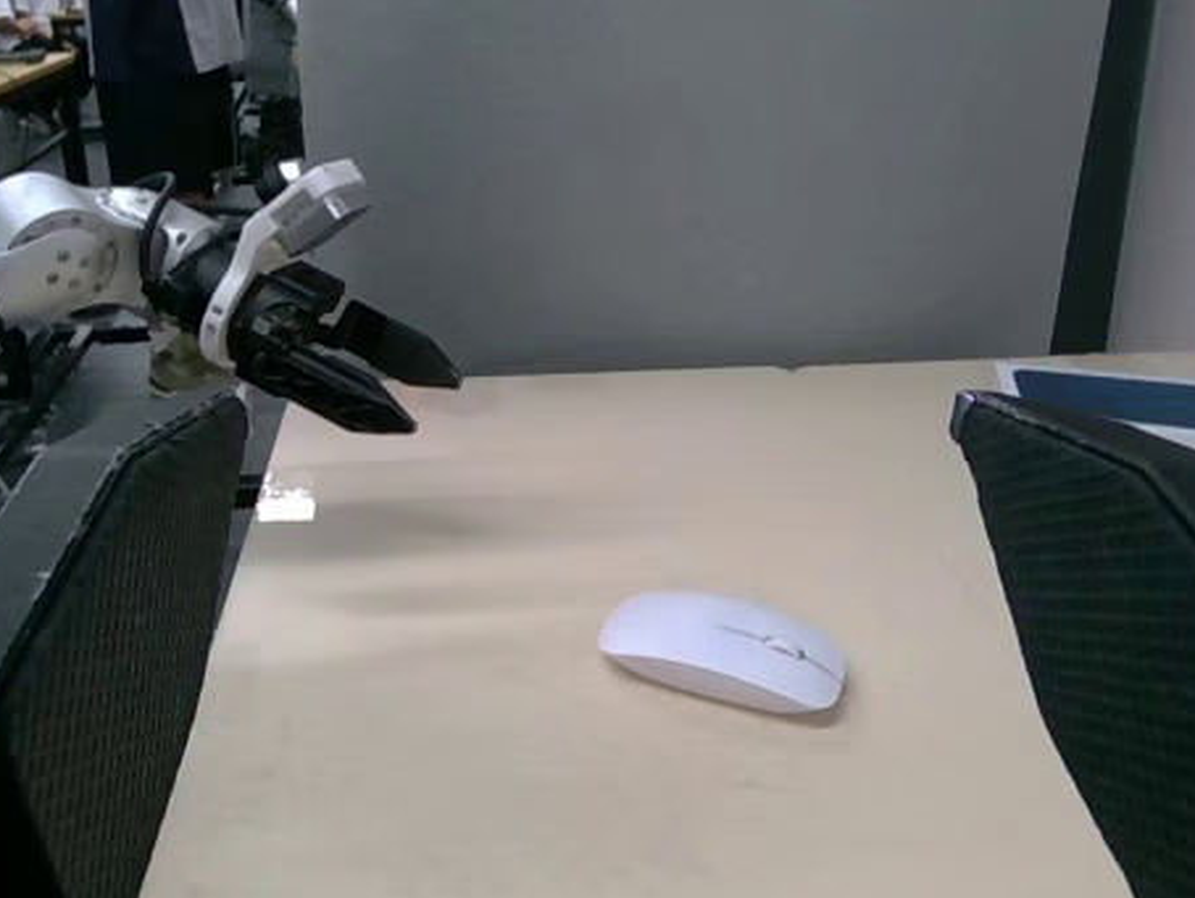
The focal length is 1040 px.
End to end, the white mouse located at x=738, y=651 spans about 4.2 in.
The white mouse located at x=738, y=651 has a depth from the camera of 18.0 in.
